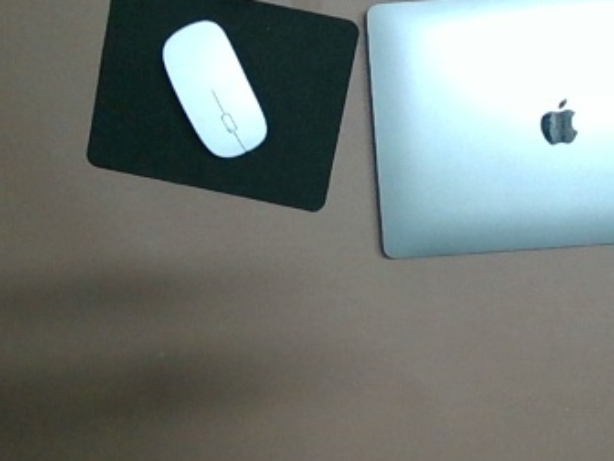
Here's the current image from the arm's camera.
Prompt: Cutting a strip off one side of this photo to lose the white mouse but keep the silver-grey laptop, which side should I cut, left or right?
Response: left

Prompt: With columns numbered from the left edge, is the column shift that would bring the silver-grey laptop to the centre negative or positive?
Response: negative

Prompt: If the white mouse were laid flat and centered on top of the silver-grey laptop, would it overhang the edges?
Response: no

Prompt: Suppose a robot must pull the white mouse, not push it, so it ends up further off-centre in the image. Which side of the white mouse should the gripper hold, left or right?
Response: left

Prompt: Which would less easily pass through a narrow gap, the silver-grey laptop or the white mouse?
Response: the silver-grey laptop

